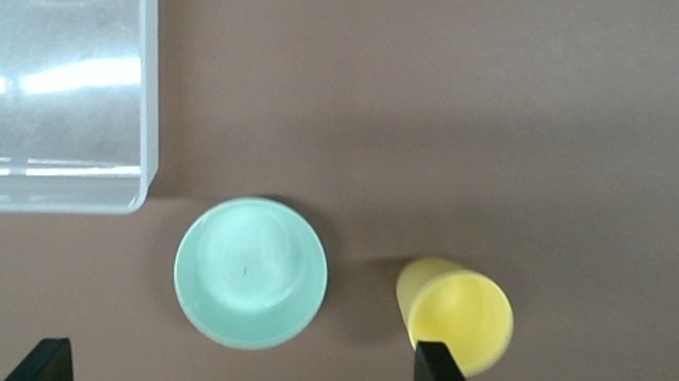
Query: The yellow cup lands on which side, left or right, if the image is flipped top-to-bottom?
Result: Right.
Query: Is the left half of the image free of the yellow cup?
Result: Yes.
